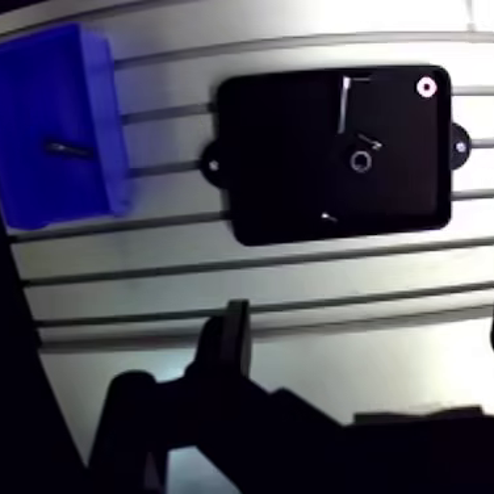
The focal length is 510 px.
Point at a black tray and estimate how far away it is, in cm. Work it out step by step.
Pixel: (283, 197)
Edges: (197, 164), (471, 142)
Apparent size = √((471 − 197)² + (164 − 142)²) = 275 px
Actual size ≈ 24.7 cm
Distance from the camera = focal length × actual size / apparent size = 510 × 24.7 / 275 = 45.8 cm
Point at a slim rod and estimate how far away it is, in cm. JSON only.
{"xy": [343, 103], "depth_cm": 41.5}
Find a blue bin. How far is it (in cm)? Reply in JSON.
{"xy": [105, 117], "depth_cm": 38.0}
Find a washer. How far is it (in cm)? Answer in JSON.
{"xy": [427, 87], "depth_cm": 41.4}
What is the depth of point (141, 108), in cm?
42.2
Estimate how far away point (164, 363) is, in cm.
51.3
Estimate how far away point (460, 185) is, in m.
0.455
